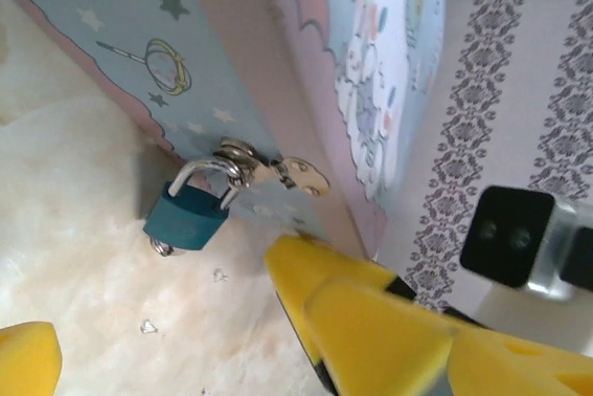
Operator: Given the gripper's current pointing direction, how far ahead of the fingertips is the hasp at pixel <269, 167>? I need it in m. No need to be exact. Format: JSON
Robot: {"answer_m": 0.05}
Operator: In the wrist camera image, does the gripper need to move up or down to point straight at the hasp at pixel <269, 167>? Format: JSON
Robot: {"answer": "up"}
Operator: Please state the horizontal and vertical adjustment that aligns the gripper's axis with the tin box at pixel <133, 15>. I need it in m. No need to be exact. Format: JSON Count right and up as positive.
Robot: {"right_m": -0.03, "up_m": 0.07}
